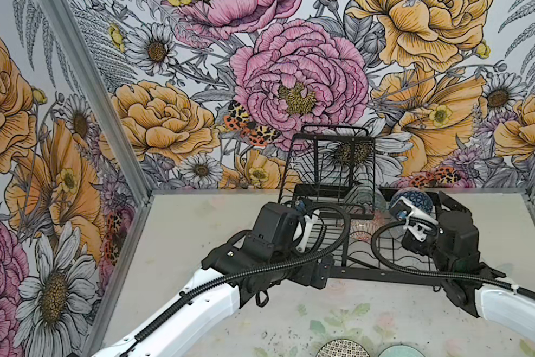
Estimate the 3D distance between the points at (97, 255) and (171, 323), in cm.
68.0
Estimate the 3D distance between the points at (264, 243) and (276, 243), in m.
0.02
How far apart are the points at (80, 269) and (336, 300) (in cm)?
60.7
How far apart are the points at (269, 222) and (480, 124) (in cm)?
75.5
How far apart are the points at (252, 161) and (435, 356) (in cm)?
72.0
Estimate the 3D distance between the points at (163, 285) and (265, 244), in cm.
54.6
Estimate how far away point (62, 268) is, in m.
0.90
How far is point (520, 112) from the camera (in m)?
1.08
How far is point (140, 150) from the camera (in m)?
1.16
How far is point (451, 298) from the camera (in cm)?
69.9
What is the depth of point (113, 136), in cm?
108.7
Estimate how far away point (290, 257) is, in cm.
68.8
